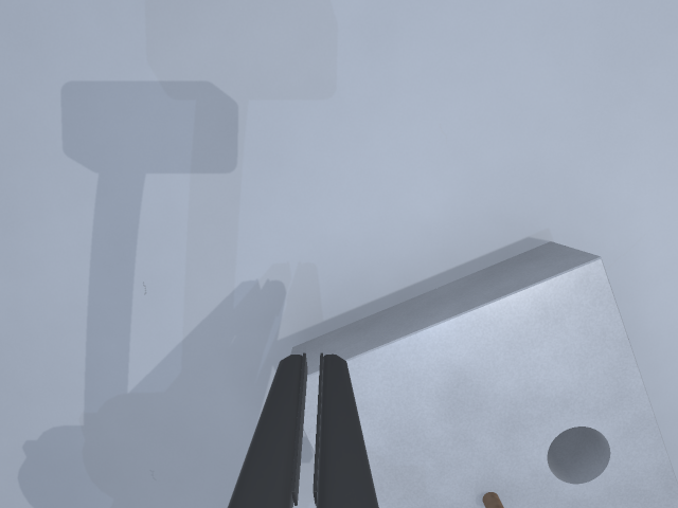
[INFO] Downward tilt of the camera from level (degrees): 80
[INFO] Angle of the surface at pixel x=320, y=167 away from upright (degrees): 90
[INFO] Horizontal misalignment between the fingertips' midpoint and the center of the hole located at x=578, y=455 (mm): 102
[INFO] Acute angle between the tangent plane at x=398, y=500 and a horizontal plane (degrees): 0
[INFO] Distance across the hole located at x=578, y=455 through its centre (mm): 22
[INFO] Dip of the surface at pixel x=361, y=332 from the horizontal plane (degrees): 90
